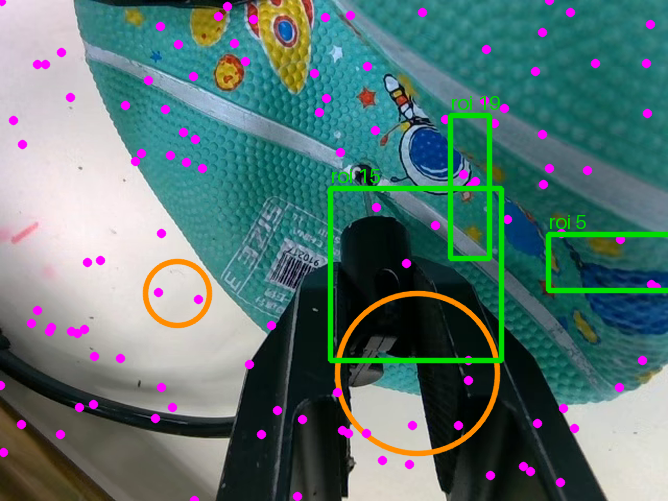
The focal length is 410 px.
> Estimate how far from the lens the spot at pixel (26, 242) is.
195 millimetres.
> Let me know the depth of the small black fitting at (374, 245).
95 millimetres.
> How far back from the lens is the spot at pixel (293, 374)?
63 millimetres.
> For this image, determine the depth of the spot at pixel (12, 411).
167 millimetres.
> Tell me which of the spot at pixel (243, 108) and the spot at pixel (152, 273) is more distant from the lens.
The spot at pixel (152, 273).
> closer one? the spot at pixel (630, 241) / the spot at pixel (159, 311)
The spot at pixel (630, 241).
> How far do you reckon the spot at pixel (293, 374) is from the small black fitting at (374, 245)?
41 millimetres.
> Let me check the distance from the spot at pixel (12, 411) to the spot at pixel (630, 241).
219 millimetres.
